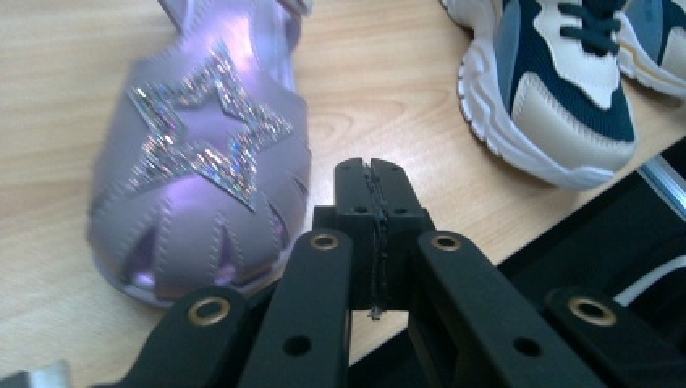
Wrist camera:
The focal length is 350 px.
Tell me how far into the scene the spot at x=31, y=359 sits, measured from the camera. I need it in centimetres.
I'd estimate 10.4 cm.

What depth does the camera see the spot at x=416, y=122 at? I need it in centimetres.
Roughly 20.1 cm.

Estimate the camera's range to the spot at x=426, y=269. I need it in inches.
2.8 in, roughly.

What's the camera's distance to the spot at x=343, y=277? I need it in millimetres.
65 mm, roughly.

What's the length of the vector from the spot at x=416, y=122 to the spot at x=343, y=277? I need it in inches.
The distance is about 6.1 in.

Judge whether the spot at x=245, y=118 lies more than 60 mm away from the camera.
Yes.

